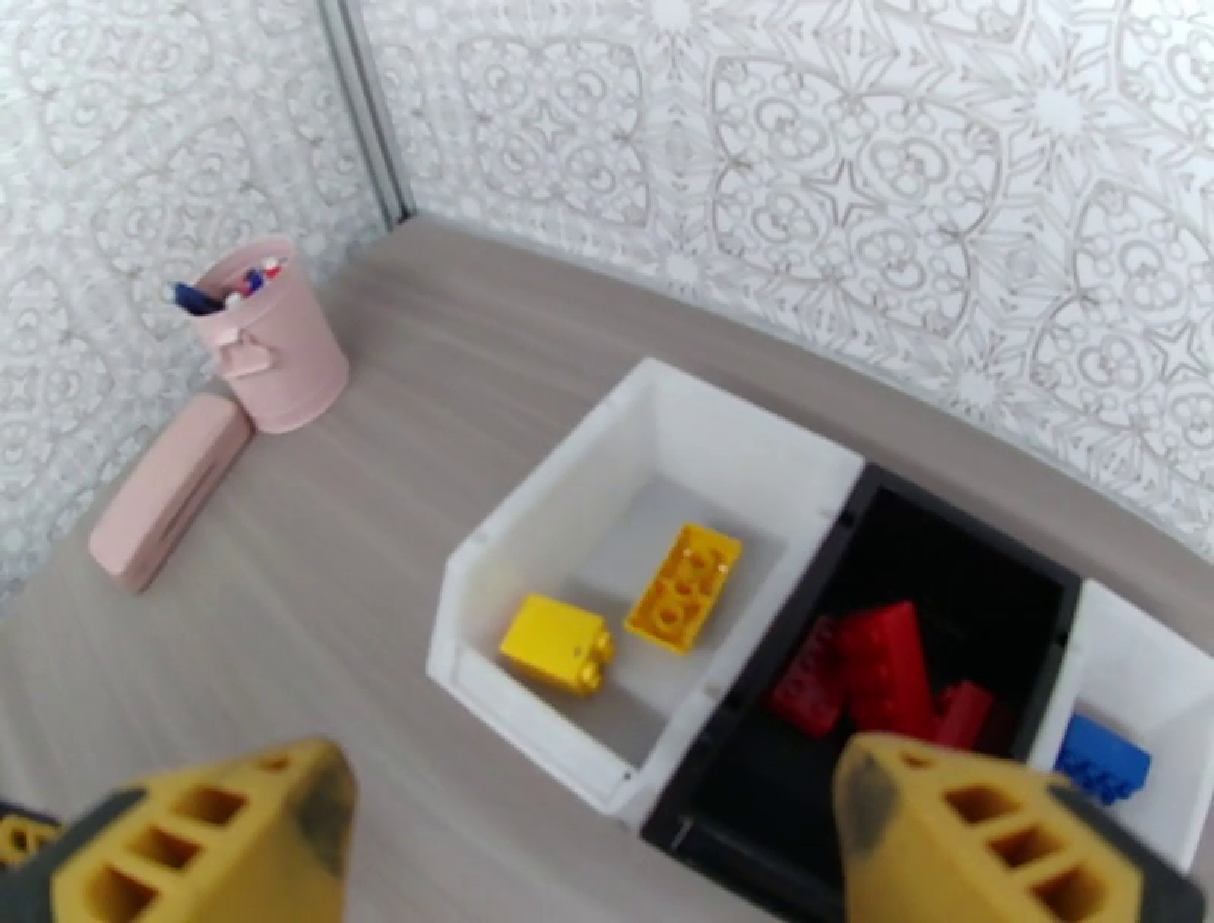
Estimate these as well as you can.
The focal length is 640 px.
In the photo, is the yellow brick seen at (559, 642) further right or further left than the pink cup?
Right
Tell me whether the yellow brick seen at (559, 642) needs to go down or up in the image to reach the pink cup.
Up
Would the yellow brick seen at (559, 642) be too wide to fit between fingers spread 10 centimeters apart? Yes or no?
No
